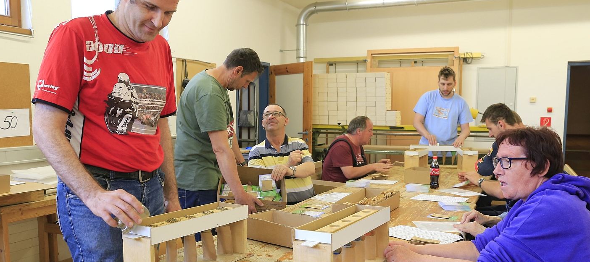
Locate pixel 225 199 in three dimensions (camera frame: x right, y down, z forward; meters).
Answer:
(-0.44, 0.42, 2.67)

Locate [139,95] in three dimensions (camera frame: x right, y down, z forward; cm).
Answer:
(-53, -12, 144)

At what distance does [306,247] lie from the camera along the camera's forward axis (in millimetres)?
1184

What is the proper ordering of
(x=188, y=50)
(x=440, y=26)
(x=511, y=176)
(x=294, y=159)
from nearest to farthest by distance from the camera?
(x=511, y=176) → (x=294, y=159) → (x=188, y=50) → (x=440, y=26)

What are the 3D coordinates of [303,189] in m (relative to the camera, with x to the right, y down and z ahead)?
(0.06, 0.43, 3.16)

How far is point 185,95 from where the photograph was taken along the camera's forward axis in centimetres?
238

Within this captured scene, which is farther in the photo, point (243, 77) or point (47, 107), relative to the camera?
point (243, 77)

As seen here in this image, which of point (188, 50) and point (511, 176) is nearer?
point (511, 176)

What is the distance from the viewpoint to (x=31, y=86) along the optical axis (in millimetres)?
3557

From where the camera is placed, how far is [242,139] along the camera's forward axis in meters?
6.96

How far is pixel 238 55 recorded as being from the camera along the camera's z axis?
2441 mm

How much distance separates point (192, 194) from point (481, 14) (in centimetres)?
637

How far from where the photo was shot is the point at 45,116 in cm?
122

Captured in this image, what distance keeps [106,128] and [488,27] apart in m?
7.11

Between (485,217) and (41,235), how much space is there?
3.42 meters

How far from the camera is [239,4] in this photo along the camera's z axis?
6.44 meters

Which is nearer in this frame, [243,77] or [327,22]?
[243,77]

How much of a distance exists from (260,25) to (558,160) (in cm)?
595

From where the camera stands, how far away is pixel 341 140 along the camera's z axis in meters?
3.81

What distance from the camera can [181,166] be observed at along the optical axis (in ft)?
8.12

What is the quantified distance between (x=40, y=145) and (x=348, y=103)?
6103 mm

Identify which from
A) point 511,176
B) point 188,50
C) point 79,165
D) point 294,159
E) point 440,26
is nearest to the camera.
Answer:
point 79,165

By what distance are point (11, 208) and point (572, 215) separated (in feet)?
10.4
